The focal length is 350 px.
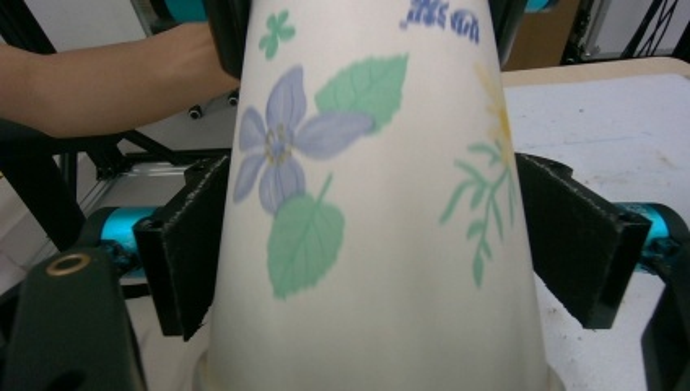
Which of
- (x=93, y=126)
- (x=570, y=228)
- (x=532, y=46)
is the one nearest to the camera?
(x=570, y=228)

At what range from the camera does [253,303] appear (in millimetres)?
68

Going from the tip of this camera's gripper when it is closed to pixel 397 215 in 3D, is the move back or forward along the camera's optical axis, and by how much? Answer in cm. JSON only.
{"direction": "back", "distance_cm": 4.9}

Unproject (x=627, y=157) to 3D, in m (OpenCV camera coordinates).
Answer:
(0.270, -0.037, 0.333)

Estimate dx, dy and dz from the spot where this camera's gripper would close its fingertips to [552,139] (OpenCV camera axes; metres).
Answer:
(0.210, -0.068, 0.256)

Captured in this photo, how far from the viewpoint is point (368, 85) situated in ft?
0.217

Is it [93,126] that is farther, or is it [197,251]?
[93,126]

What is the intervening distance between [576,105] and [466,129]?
436 mm

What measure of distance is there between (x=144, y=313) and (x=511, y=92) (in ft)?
1.705

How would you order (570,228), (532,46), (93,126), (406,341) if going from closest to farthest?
(406,341)
(570,228)
(93,126)
(532,46)

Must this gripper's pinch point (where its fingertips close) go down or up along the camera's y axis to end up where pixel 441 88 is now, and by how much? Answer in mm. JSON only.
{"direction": "up", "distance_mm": 29}

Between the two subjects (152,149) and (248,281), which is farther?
(152,149)

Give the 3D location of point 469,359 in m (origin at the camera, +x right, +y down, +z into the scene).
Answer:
(0.022, 0.029, 0.062)

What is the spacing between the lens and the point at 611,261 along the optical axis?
0.232 ft

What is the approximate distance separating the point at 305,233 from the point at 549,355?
21.5 cm

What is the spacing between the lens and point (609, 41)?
1.693 m

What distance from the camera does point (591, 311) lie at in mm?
75

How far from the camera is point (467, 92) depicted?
0.070 metres

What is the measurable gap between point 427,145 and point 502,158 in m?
0.018

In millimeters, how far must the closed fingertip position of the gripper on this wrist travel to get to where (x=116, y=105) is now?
309

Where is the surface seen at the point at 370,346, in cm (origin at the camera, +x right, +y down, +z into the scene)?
(0.5, 2.6, 6.2)

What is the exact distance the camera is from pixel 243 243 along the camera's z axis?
0.071 metres

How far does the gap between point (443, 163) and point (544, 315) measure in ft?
0.705

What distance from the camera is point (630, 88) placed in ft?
1.398

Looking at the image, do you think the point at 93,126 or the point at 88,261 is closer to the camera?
the point at 88,261

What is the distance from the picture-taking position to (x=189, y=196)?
82 millimetres
